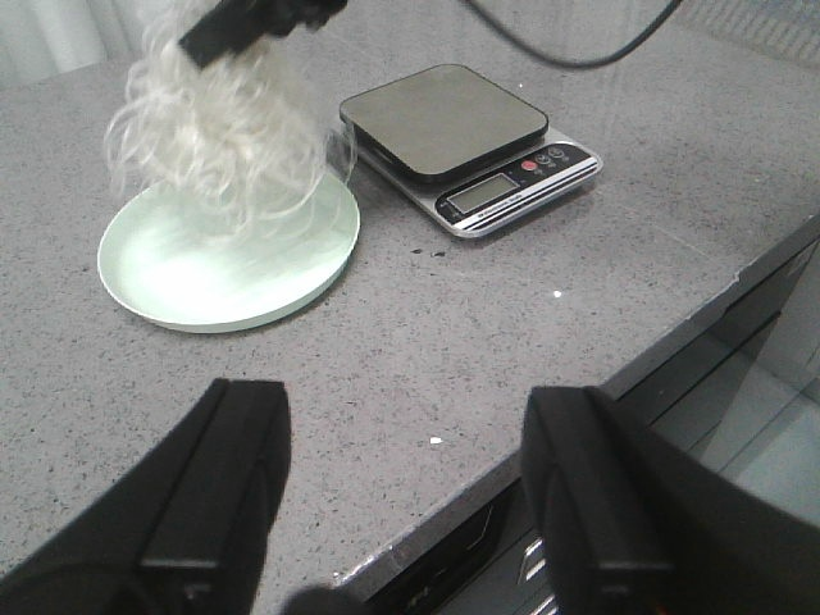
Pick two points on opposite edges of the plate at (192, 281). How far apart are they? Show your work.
Real span ≈ 17.2 cm
Edge pixels: (97, 264), (352, 248)
Span in pixels = √((352 − 97)² + (264 − 248)²) = 256 px
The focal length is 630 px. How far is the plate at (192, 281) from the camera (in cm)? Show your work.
Depth = focal length × real span ÷ span in pixels = 630 × 17.2 ÷ 256 = 42.3 cm
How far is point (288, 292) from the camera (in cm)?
41.7
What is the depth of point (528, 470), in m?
0.11
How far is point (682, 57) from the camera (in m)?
0.66
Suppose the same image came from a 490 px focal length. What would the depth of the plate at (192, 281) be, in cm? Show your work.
Depth = focal length × real span ÷ span in pixels = 490 × 17.2 ÷ 256 = 32.9 cm
